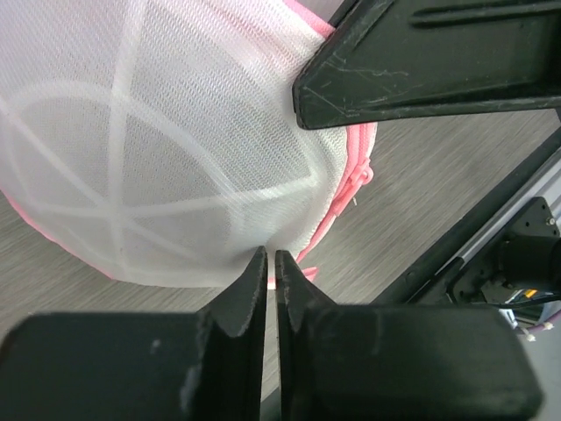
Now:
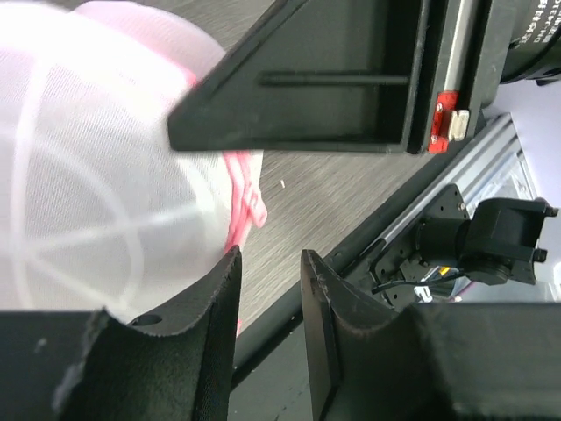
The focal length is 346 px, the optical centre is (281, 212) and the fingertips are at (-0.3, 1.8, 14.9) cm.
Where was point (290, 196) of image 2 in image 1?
[362, 213]
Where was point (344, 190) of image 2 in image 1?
[419, 206]
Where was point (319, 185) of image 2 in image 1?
[392, 202]
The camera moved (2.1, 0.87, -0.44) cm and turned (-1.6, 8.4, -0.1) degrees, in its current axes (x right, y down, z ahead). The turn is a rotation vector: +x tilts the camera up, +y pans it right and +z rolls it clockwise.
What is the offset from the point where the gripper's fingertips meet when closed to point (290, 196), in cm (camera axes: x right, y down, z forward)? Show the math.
In image 1: (362, 213)
Lens distortion: small
Corrected for the turn = (362, 213) rotated by (1.6, -8.4, 0.1) degrees = (310, 204)
Disparity in x = 310 - 290 = 20 px
Pixels from centre = 310 - 281 = 29 px
Depth = (focal length * move right - pixels from centre * move ahead) / disparity = (346 * 2.1 - 29 * (-0.44)) / 20 = (726.6 - (-12.76)) / 20 = 739.36 / 20 = 37.0 cm
Right of the camera = (x - centre x) * depth / focal length = (290 - 281) * 37.0 / 346 = 1.0 cm
Down from the camera = (y - centre y) * depth / focal length = (196 - 212) * 37.0 / 346 = -1.7 cm
From the fingertips = (right, down, depth) - fingertips = (1.0, -1.7, 37.0) - (-0.3, 1.8, 14.9) = (1.3, -3.5, 22.1) cm
Is that point where the fingertips would close? no
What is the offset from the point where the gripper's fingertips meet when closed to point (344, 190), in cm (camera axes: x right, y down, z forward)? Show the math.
In image 1: (419, 206)
Lens distortion: small
Corrected for the turn = (419, 206) rotated by (1.6, -8.4, 0.1) degrees = (363, 197)
Disparity in x = 363 - 344 = 19 px
Pixels from centre = 363 - 281 = 82 px
Depth = (focal length * move right - pixels from centre * move ahead) / disparity = (346 * 2.1 - 82 * (-0.44)) / 19 = (726.6 - (-36.08)) / 19 = 762.68 / 19 = 40.1 cm
Right of the camera = (x - centre x) * depth / focal length = (344 - 281) * 40.1 / 346 = 7.3 cm
Down from the camera = (y - centre y) * depth / focal length = (190 - 212) * 40.1 / 346 = -2.5 cm
From the fingertips = (right, down, depth) - fingertips = (7.3, -2.5, 40.1) - (-0.3, 1.8, 14.9) = (7.6, -4.3, 25.2) cm
Is that point where the fingertips would close? no
